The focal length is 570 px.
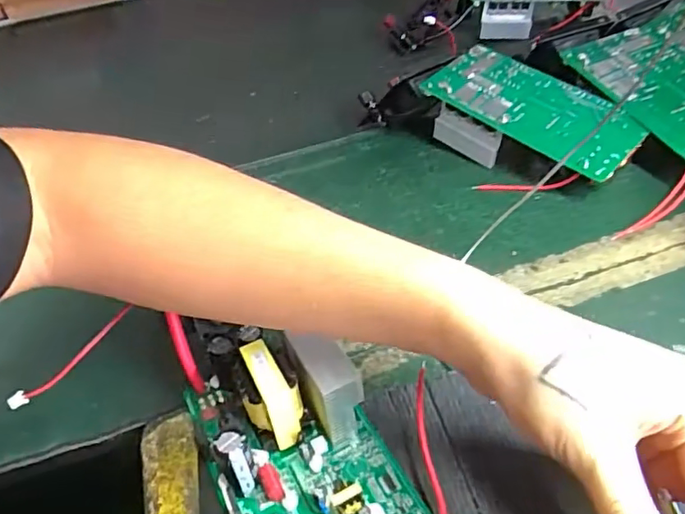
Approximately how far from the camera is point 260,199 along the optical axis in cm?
27.6

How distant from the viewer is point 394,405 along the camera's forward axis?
0.36 metres

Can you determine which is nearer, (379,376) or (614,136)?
(379,376)

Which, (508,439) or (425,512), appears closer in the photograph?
(425,512)

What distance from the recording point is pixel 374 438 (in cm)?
33.9

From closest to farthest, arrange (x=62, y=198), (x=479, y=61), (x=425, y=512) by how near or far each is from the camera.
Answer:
1. (x=62, y=198)
2. (x=425, y=512)
3. (x=479, y=61)

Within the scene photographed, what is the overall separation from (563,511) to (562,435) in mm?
94

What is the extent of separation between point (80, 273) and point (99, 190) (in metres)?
0.05

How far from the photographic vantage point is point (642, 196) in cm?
51.6

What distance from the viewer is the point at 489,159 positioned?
536 mm

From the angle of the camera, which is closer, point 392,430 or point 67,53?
point 392,430

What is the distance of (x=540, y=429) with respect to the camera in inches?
9.09

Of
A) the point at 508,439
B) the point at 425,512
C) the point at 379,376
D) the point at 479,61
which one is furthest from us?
the point at 479,61

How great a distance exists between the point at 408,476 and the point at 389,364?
8.3cm

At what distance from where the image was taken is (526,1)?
0.74 meters

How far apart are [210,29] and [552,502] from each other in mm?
1179

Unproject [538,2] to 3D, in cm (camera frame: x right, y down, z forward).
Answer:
(25.5, -33.1, 74.7)

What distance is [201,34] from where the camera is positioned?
123.5 centimetres

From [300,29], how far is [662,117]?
0.90 m

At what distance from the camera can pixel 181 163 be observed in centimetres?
28.0

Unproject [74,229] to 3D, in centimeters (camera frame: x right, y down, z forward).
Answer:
(-12.2, -1.3, 26.2)

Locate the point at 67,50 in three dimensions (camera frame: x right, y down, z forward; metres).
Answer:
(-0.599, -0.450, 1.252)

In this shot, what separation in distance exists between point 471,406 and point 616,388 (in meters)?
0.13
